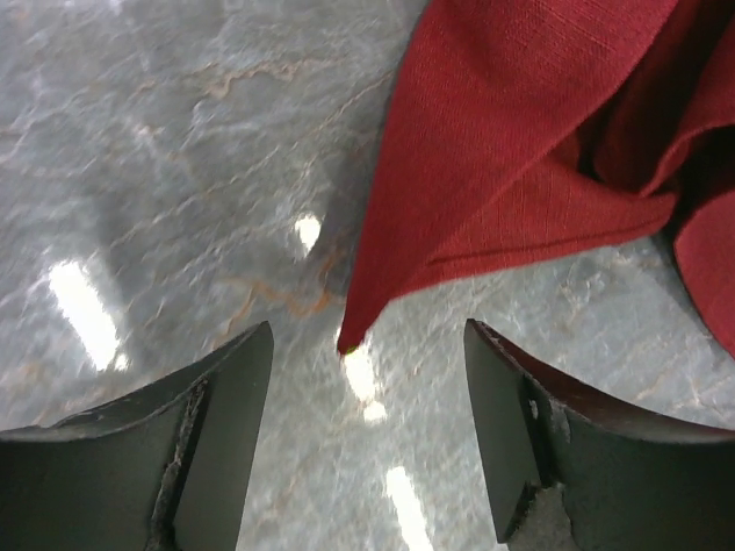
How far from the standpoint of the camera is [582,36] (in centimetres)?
13.4

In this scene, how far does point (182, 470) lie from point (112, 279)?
0.090m

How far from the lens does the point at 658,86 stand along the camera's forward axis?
193 mm

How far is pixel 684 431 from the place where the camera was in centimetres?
6.2

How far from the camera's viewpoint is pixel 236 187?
0.158m

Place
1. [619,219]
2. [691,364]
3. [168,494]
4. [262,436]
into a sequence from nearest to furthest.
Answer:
[168,494]
[262,436]
[619,219]
[691,364]

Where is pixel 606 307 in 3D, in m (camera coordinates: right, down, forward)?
(0.128, 0.017, 0.241)

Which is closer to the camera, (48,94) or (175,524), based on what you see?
(175,524)

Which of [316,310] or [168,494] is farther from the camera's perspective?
[316,310]

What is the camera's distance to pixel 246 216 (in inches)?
6.33

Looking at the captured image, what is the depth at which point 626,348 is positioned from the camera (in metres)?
0.253

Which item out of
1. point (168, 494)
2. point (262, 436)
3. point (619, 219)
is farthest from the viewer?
point (619, 219)

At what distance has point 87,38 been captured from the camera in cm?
13.5

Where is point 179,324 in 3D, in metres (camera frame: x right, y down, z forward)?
(-0.065, 0.017, 0.158)

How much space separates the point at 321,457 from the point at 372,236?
0.314 feet

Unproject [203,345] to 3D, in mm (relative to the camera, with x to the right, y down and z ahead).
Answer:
(-58, 25, 162)

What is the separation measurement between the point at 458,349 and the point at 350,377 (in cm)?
5.3

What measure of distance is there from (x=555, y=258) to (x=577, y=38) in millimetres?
99

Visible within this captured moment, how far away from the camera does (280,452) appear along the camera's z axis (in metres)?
0.180

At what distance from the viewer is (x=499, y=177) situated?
140mm

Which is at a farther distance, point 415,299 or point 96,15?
point 415,299

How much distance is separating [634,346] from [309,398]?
19.0 centimetres

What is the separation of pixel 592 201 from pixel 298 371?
14.0cm
